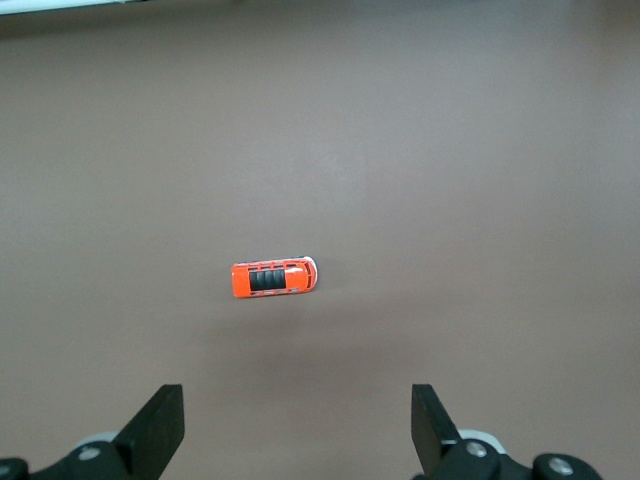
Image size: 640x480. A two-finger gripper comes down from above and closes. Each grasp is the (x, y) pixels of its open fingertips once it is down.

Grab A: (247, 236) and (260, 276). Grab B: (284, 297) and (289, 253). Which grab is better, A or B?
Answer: B

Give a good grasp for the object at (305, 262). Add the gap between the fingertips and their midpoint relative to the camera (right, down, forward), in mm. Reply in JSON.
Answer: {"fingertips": [[274, 254], [278, 299]], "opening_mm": 68, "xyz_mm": [-69, 48, 576]}

